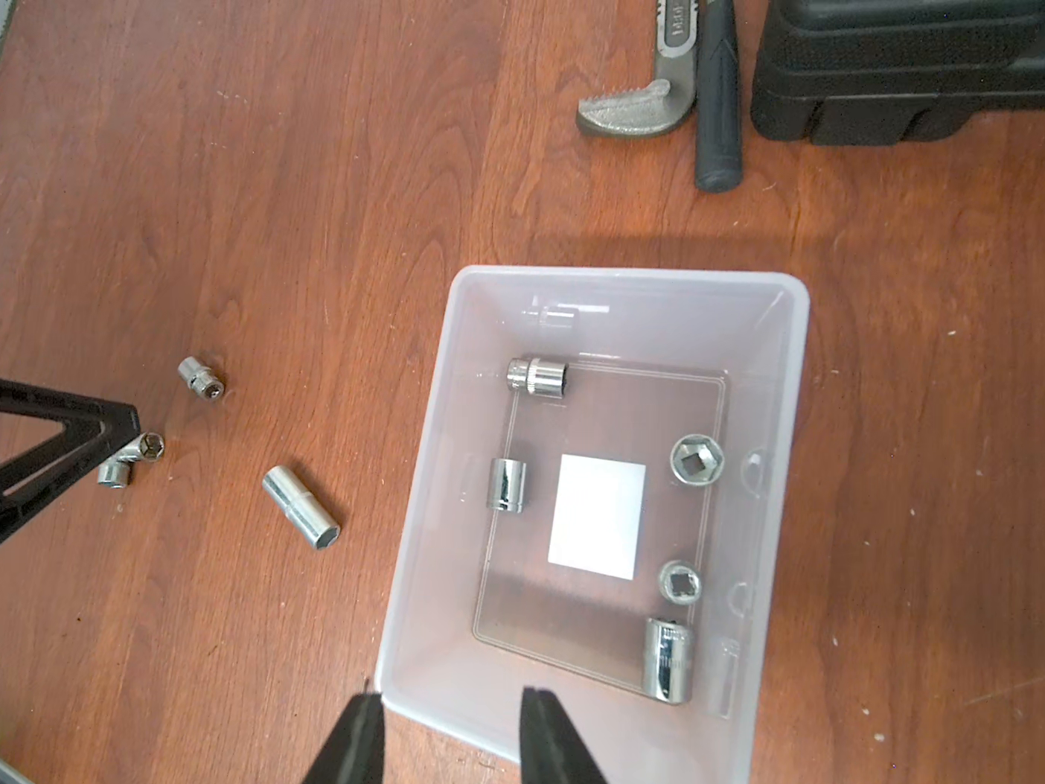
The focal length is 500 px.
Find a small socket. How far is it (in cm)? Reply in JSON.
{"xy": [536, 377], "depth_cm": 22.1}
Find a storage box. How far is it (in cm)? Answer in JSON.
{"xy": [680, 345], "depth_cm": 19.3}
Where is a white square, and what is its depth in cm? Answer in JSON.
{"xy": [601, 485], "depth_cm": 21.8}
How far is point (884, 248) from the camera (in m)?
0.20
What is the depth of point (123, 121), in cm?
41.3
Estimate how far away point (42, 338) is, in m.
0.40
